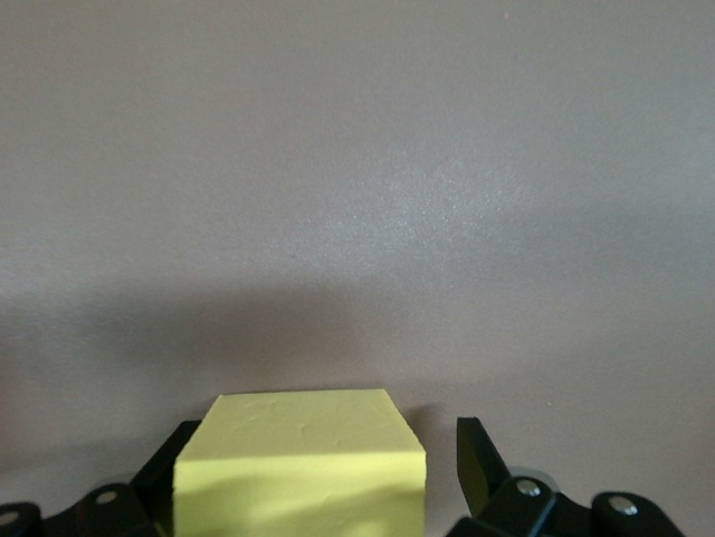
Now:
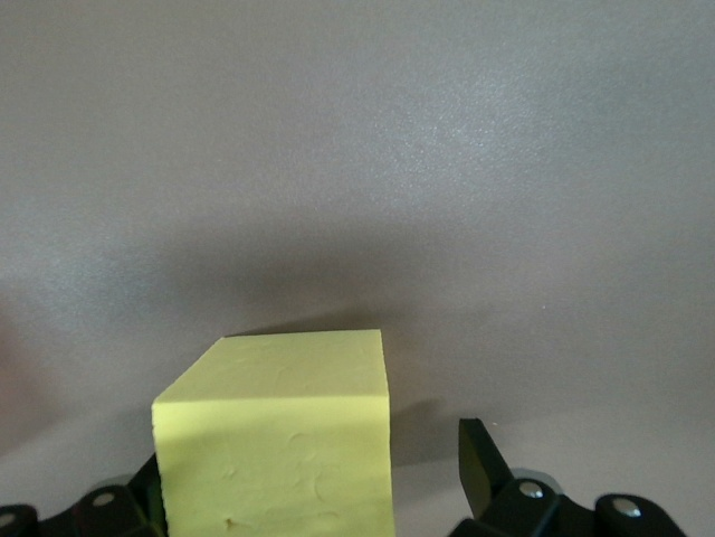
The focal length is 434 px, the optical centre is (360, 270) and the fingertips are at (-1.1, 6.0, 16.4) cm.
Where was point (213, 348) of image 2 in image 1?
[217, 405]
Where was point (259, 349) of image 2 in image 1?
[268, 407]
